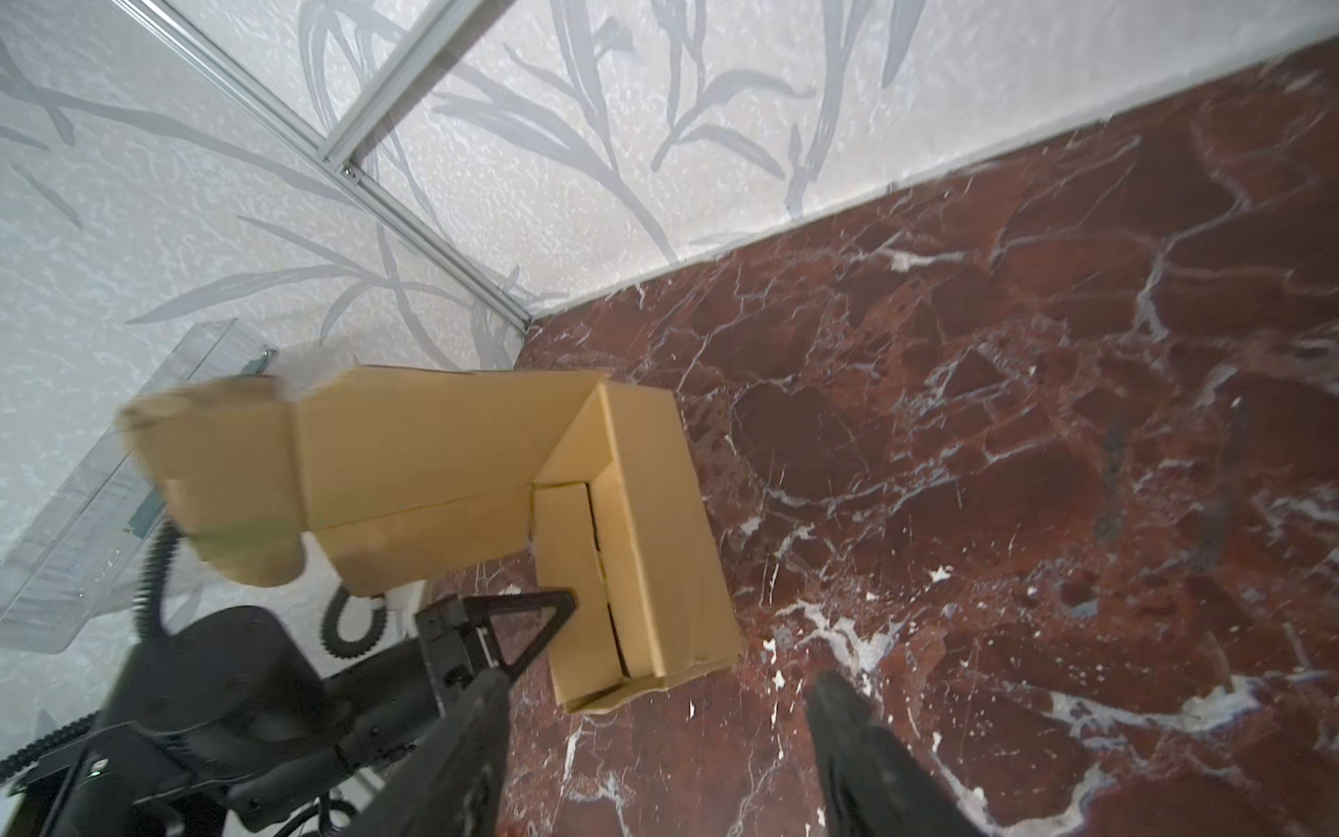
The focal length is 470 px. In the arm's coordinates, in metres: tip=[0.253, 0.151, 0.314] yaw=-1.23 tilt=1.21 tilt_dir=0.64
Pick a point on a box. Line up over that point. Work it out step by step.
Box: pixel (420, 466)
Going straight down, the gripper lands at: (945, 759)
Offset right in the picture: about -0.189 m
Offset up in the picture: about 0.132 m
Picture right, in the arm's axes = (cos(yaw), sin(yaw)) = (cos(-1.23), sin(-1.23)) = (0.334, -0.942)
Picture up, in the arm's axes = (-sin(yaw), cos(yaw)) = (0.942, 0.334)
Move = offset right * picture right + offset up * picture up = -0.189 * (0.334, -0.942) + 0.132 * (0.942, 0.334) = (0.061, 0.222) m
Goal = tip + move = (0.253, 0.151) + (0.061, 0.222) = (0.314, 0.373) m
Distance to move = sqrt(0.061^2 + 0.222^2) = 0.230 m
Lined up before the move (within 0.02 m)? 0.230 >= 0.02, so no
